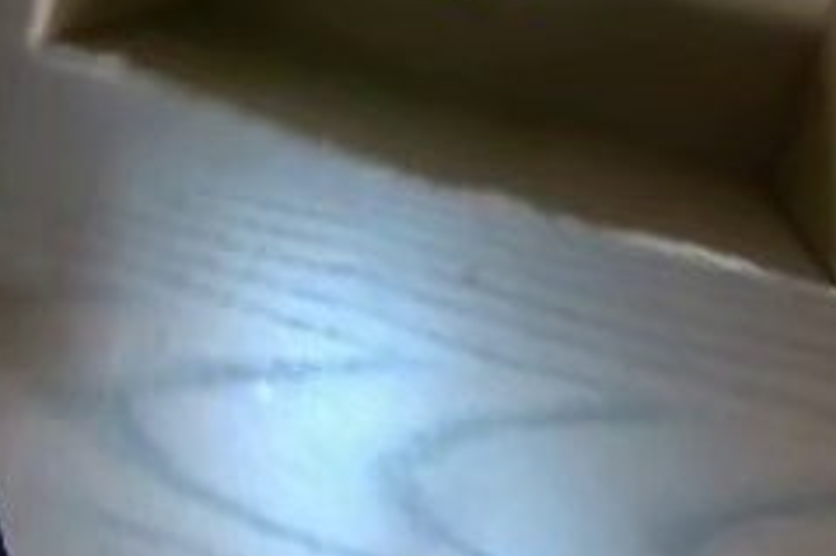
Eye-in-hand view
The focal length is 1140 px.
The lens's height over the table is 34.2 cm.
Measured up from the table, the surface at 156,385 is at 0.0 cm.
